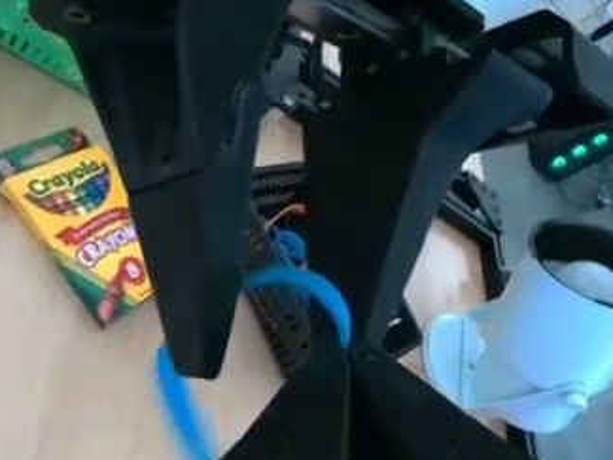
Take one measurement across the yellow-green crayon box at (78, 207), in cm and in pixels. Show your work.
True size ≈ 11.5 cm
Endpoints: (33, 140), (141, 302)
Size in the image = sqrt((141 - 33)^2 + (302 - 140)^2) = 195 px
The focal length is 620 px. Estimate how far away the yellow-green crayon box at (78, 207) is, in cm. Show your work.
Depth = focal length * true size / size in the image = 620 * 11.5 / 195 = 36.6 cm
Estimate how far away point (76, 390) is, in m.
0.32
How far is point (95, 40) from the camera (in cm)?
12.5
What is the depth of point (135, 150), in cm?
12.0
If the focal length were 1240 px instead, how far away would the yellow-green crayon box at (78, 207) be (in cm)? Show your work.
Depth = focal length * true size / size in the image = 1240 * 11.5 / 195 = 73.1 cm
